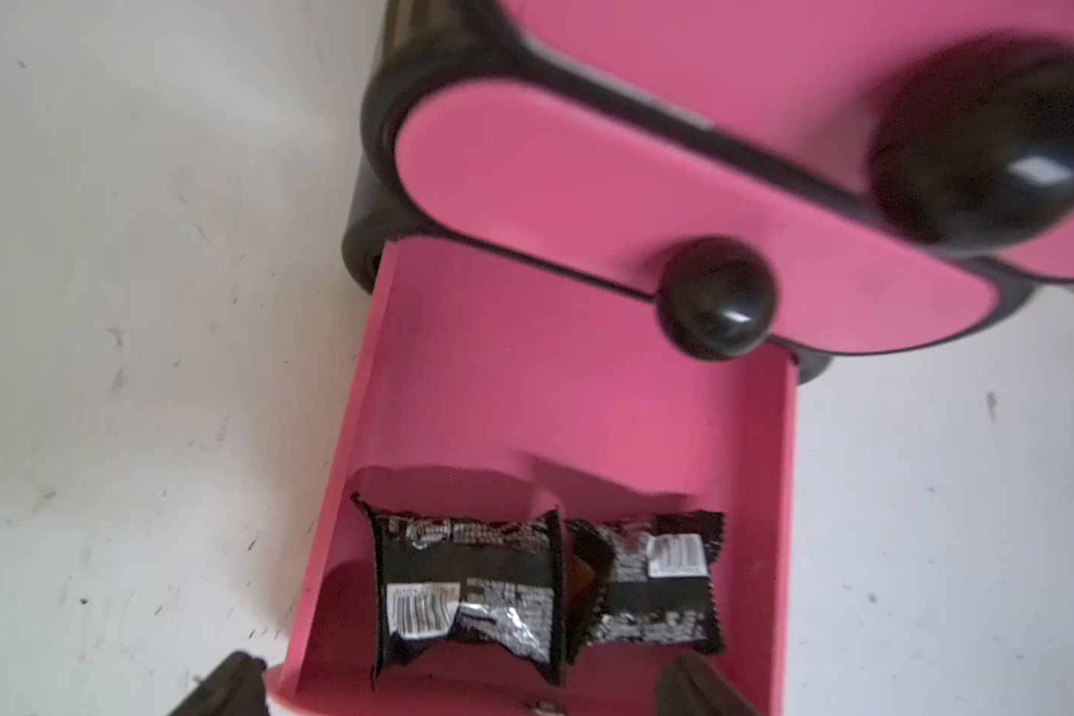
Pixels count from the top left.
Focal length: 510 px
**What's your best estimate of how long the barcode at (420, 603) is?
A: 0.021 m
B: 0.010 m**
A

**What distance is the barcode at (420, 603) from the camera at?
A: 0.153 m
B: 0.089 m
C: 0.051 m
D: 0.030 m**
A

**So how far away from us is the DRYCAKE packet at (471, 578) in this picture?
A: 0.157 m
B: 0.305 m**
A

